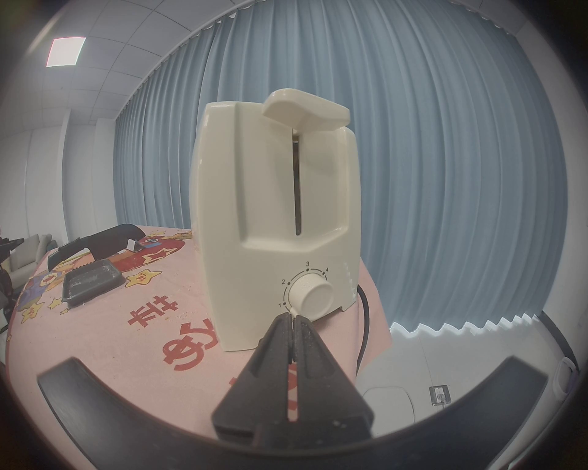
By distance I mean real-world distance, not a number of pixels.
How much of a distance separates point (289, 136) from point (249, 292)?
0.315ft

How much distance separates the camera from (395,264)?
0.810 meters

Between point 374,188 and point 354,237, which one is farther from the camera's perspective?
point 374,188

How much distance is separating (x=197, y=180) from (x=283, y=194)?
0.154 feet

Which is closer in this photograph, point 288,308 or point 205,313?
point 288,308

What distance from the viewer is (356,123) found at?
70.8cm

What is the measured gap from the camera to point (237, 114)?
0.227 ft

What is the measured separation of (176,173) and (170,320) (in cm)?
155.2

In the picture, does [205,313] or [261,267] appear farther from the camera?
[205,313]

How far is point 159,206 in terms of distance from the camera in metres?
1.407

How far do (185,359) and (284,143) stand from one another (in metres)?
0.161

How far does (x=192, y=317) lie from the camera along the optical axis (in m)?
0.125

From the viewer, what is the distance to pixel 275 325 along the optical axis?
2.82 inches

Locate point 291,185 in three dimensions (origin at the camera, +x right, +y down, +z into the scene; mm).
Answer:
(-1, -30, 92)

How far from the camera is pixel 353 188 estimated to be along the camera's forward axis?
0.114 metres

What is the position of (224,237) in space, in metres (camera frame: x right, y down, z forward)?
(-0.036, 0.002, 0.078)

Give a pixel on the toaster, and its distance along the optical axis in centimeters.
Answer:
(257, 233), 8.5 centimeters

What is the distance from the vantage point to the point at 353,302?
5.72 inches
